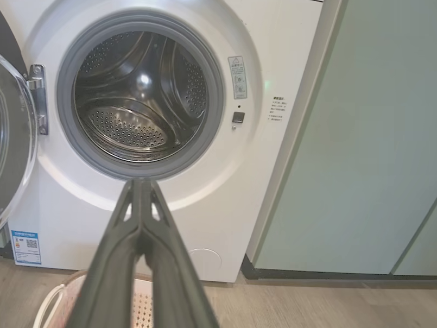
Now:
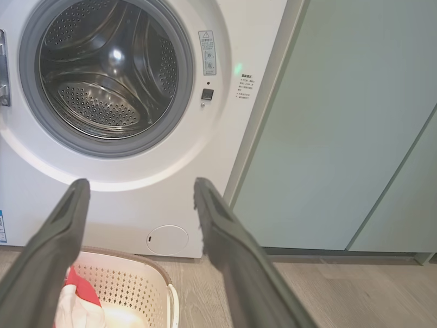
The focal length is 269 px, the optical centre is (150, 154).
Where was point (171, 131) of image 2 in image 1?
[202, 154]
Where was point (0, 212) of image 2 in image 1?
[36, 235]
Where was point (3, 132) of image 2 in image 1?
[41, 158]
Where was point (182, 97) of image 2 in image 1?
[213, 121]
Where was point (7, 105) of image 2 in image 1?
[45, 133]
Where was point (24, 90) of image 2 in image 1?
[61, 119]
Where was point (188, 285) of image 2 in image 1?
[222, 311]
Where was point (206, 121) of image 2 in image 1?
[237, 143]
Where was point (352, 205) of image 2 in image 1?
[396, 227]
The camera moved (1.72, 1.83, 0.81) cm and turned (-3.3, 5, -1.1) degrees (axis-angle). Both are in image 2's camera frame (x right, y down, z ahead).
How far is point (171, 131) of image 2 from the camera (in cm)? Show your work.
Same point in image 1: (202, 154)
Lens distortion: small
Without the rotation = (202, 154) rotated by (3.3, -5, 1.1) degrees = (178, 139)
Shift in y = 139 − 131 = 8 px, too small to triangulate
Depth ≈ 58.9 cm
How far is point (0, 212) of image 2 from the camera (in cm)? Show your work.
Same point in image 1: (36, 235)
Lens distortion: small
Without the rotation = (36, 235) rotated by (3.3, -5, 1.1) degrees = (8, 219)
Shift in x = 8 − 0 = 8 px, too small to triangulate
Depth ≈ 64.8 cm
